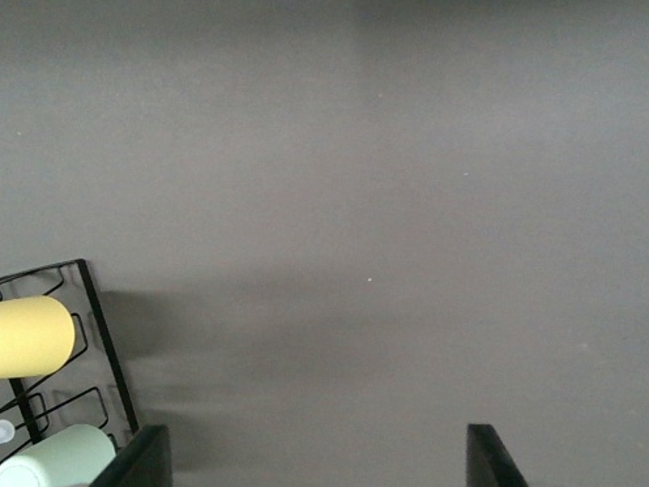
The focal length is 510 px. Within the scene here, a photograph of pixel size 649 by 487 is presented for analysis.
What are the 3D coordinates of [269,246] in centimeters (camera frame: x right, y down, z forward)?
(-5.4, 0.3, 51.0)

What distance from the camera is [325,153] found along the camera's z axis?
1.584 feet

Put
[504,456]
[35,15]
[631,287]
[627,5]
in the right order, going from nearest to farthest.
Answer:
[504,456] → [627,5] → [631,287] → [35,15]

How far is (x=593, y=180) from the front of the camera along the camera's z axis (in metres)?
0.449

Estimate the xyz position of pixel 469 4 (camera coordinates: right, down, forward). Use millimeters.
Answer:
(126, -206, 439)

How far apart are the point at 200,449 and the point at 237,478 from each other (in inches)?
2.11

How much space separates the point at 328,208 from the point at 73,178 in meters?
0.266

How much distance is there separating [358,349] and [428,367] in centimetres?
7.4

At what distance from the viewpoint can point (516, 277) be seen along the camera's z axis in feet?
1.564

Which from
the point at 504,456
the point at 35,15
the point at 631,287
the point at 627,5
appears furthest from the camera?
the point at 35,15

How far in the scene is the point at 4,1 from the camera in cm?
50.5

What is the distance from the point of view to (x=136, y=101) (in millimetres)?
503

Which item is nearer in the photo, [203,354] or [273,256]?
[273,256]

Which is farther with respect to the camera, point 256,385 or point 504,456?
point 256,385

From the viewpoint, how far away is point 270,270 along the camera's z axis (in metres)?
0.515

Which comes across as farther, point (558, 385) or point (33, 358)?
point (558, 385)

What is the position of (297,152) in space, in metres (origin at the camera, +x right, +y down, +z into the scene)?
(-0.026, -0.087, 0.487)

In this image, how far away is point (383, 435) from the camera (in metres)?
0.531

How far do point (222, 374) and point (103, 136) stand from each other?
0.899 feet

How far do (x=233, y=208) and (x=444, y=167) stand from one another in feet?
0.685

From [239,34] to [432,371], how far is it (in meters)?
0.376

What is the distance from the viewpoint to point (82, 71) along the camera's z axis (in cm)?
50.6

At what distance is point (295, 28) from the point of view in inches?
18.33
